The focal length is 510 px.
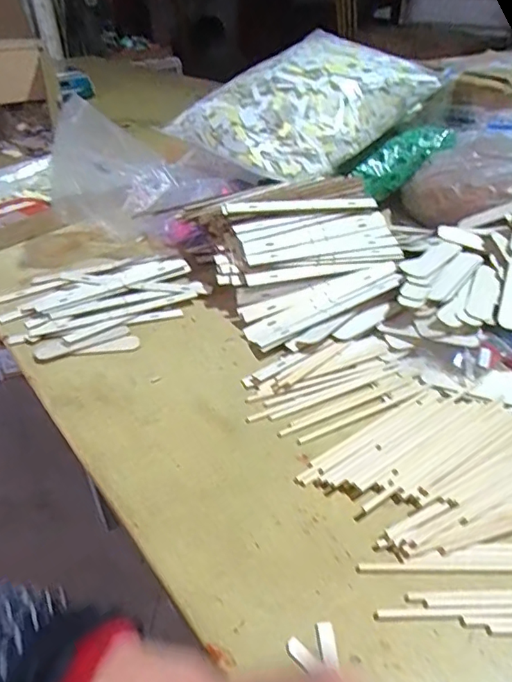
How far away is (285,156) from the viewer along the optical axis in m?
0.71

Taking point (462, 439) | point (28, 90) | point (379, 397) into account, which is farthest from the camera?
point (28, 90)

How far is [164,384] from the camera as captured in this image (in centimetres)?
51.7

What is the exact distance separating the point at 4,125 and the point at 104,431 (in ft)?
3.30

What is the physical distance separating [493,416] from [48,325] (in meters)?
0.48

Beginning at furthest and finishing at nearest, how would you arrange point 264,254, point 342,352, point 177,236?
point 177,236, point 264,254, point 342,352

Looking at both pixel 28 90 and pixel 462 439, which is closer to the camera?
pixel 462 439

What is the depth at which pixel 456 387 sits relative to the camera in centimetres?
49.2

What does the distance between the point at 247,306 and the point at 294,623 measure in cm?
34.8

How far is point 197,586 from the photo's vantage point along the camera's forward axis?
1.138ft

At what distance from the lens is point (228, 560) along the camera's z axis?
362 mm

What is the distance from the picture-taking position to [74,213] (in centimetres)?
84.9

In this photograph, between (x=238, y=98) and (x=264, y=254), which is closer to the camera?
(x=264, y=254)

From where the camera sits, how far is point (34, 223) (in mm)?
811

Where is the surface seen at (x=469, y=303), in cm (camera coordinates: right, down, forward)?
(23.0, -4.1, 54.9)

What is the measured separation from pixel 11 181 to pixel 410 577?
38.98 inches

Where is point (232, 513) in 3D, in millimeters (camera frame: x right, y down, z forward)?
(-18, 134, 396)

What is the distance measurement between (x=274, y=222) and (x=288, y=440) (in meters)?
0.29

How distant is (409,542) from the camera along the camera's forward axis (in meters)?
0.36

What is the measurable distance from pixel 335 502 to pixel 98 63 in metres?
2.42

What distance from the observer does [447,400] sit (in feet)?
1.57

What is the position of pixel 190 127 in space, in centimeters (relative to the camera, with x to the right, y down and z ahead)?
(-10.1, -32.8, 78.2)

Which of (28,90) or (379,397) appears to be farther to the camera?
(28,90)
